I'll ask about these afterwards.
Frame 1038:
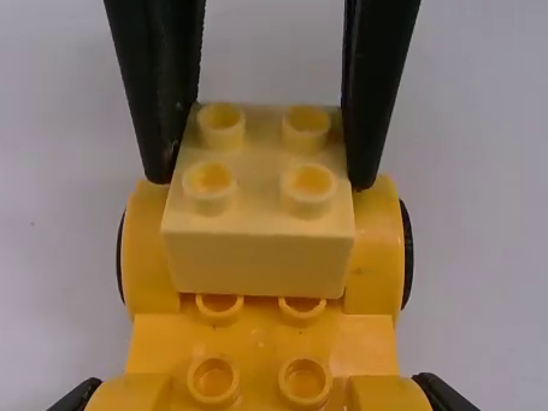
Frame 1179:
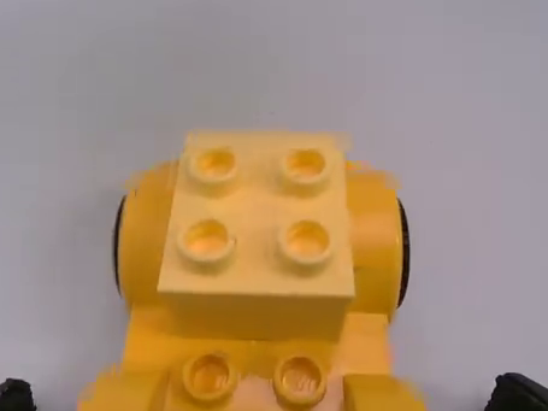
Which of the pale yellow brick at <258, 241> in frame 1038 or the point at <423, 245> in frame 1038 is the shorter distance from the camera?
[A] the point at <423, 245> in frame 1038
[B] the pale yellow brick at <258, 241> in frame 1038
[B] the pale yellow brick at <258, 241> in frame 1038

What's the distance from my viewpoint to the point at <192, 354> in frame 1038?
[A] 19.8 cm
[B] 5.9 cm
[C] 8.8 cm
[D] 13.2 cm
[C] 8.8 cm

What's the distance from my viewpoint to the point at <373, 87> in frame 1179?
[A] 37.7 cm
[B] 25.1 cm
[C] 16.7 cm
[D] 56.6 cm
[C] 16.7 cm

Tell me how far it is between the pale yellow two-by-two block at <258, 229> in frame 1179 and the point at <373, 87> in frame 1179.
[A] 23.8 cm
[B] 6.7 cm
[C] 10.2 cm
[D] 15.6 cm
[C] 10.2 cm

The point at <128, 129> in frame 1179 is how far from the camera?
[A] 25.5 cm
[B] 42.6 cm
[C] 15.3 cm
[C] 15.3 cm

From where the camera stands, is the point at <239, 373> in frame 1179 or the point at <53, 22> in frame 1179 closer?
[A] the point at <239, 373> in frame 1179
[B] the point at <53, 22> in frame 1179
[A] the point at <239, 373> in frame 1179

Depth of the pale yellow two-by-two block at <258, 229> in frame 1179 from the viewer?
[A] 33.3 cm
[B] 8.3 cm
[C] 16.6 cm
[B] 8.3 cm

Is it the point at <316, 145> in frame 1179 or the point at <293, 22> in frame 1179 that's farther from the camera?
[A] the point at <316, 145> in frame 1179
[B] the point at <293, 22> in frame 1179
[B] the point at <293, 22> in frame 1179

